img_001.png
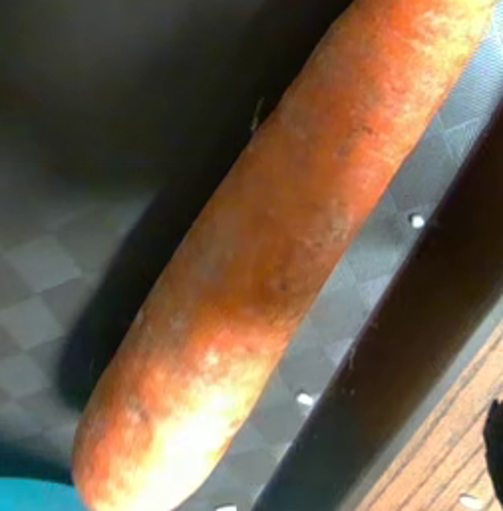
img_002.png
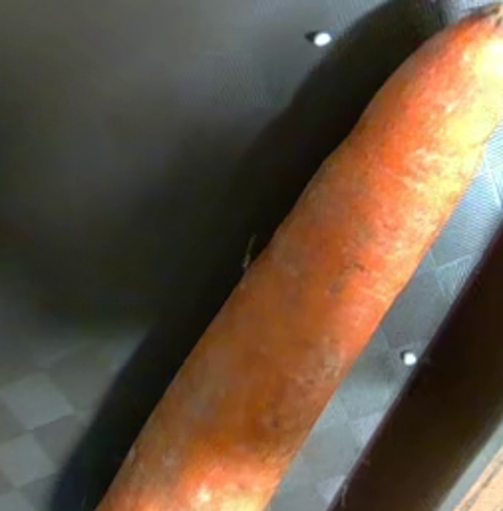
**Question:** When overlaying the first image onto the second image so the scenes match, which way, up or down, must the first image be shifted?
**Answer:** down

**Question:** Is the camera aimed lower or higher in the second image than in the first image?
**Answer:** higher

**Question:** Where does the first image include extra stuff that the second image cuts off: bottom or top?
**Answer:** bottom

